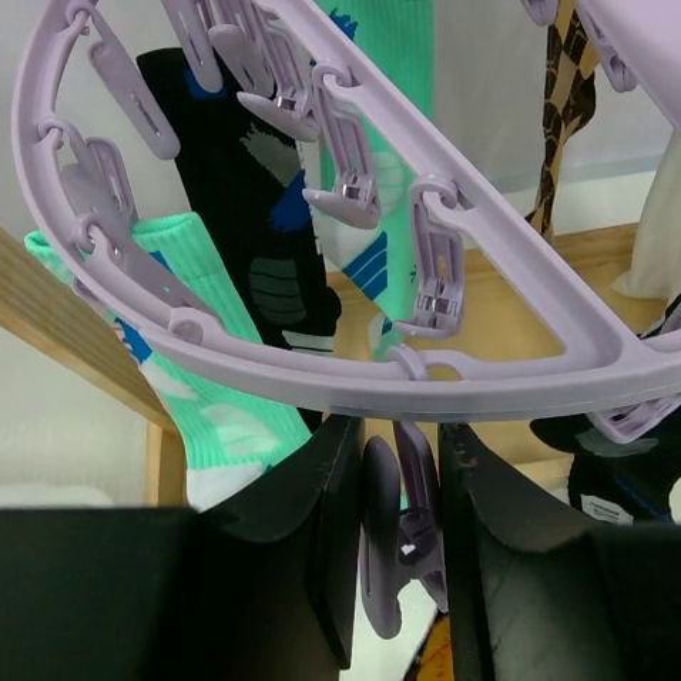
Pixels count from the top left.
Input: If you walked around to the far side and faced the camera, would the black patched sock at (240, 214) be on your left or right relative to the dangling lilac clip peg at (381, 570)?
A: right B: left
Output: A
Input: Would the dangling lilac clip peg at (381, 570) need a longer hook than the black patched sock at (240, 214) to pull it in to the camera?
A: no B: yes
Output: A
Input: With two side-by-side cameras at this spot, which would have the bigger pixel offset between views: the dangling lilac clip peg at (381, 570) or the black patched sock at (240, 214)?
A: the black patched sock B: the dangling lilac clip peg
Output: B
Input: If a robot asked for the item further right, in the camera's view, chose wrongly, which did it take, the black patched sock at (240, 214) or the dangling lilac clip peg at (381, 570)?
A: the black patched sock B: the dangling lilac clip peg
Output: A
Input: Scanning this photo from bottom to top, which of the dangling lilac clip peg at (381, 570) or the black patched sock at (240, 214) do you reach last?
A: the black patched sock B: the dangling lilac clip peg
Output: A
Input: If the photo is rotated 90 degrees clockwise, which ends up farther left: the black patched sock at (240, 214) or the dangling lilac clip peg at (381, 570)?
A: the black patched sock B: the dangling lilac clip peg
Output: B
